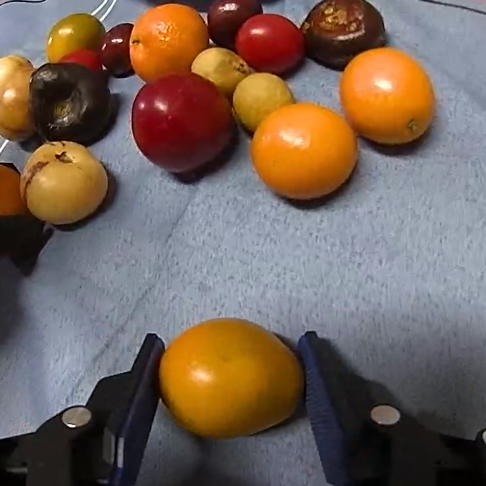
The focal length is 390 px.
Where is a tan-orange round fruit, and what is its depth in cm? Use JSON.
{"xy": [305, 149], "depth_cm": 12.0}
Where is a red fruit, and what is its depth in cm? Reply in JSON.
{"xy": [180, 115], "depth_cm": 13.3}
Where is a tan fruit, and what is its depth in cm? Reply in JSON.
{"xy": [65, 183], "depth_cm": 14.5}
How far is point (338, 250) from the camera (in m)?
0.130
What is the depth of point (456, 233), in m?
0.119
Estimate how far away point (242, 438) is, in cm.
11.3
